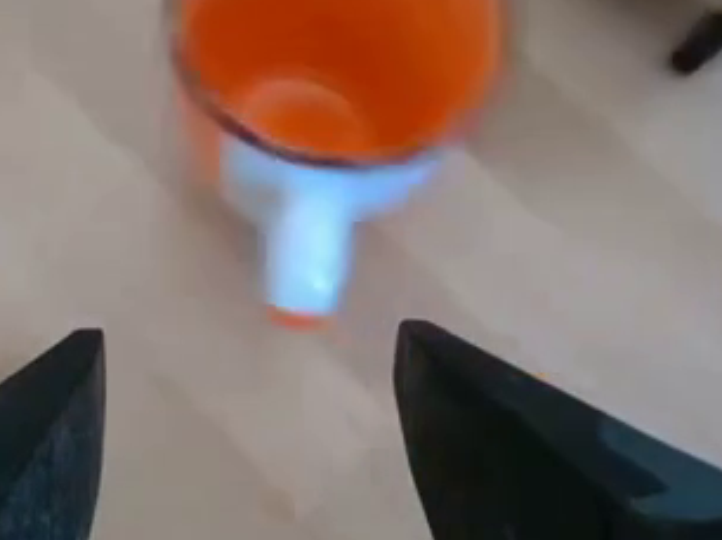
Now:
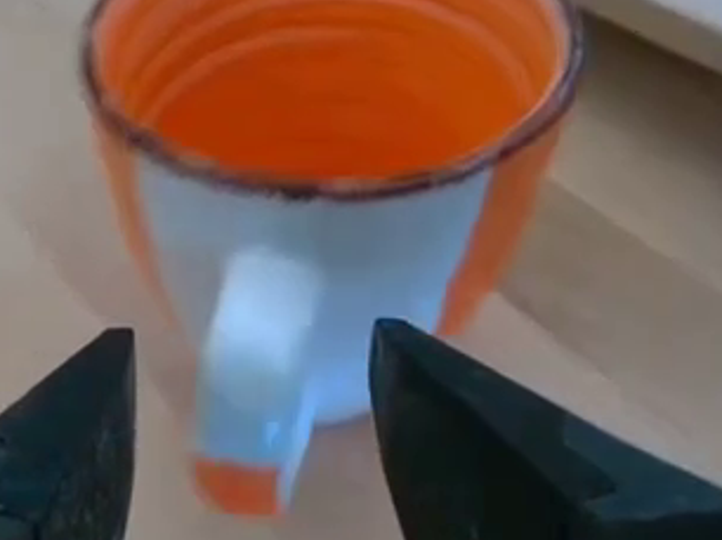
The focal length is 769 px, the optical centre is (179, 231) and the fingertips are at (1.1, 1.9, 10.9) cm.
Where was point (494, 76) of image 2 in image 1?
[451, 26]
